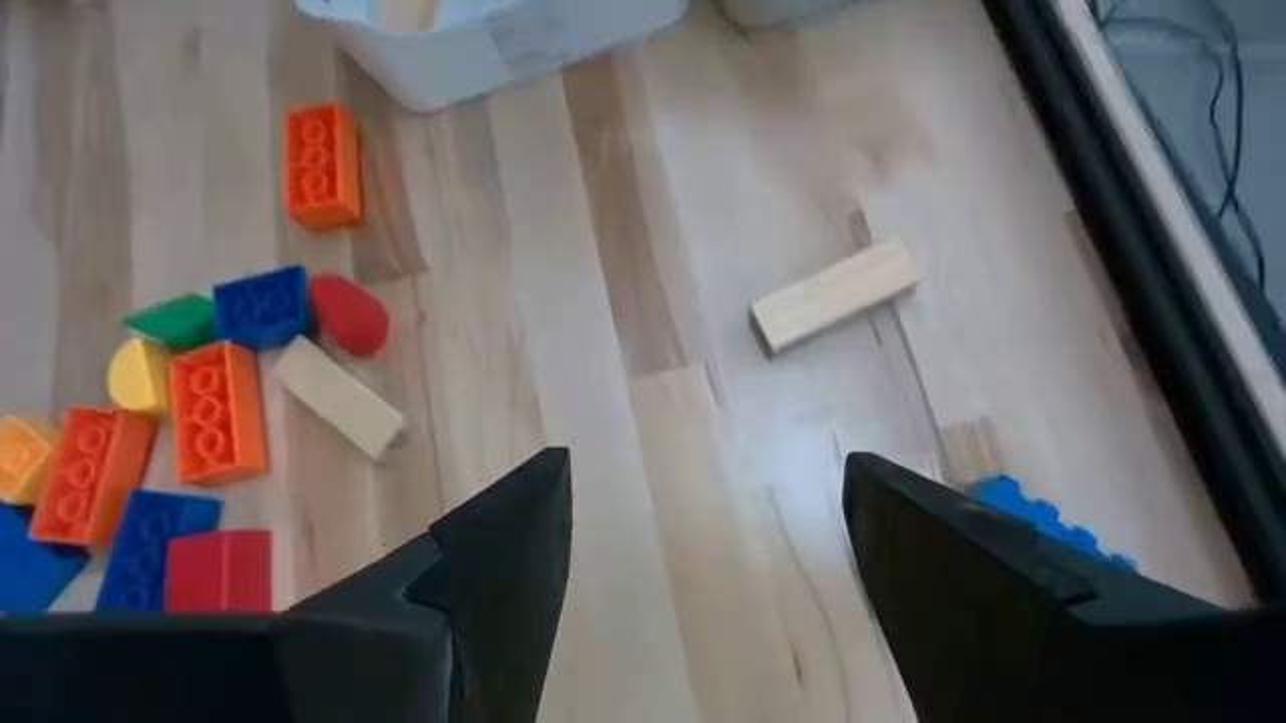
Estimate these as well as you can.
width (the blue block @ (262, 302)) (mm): 48
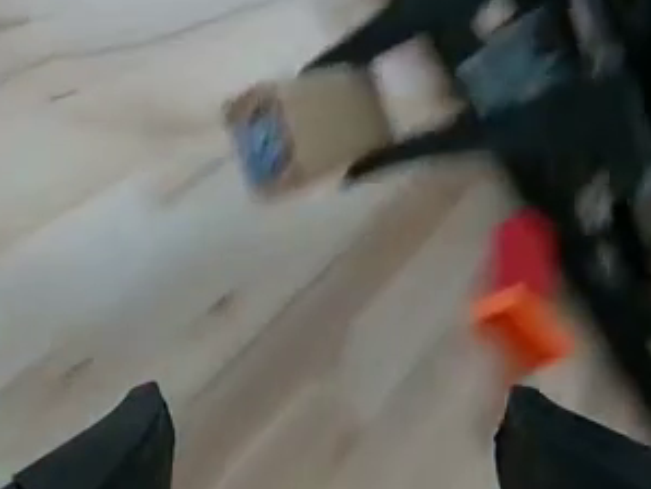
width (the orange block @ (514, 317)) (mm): 45
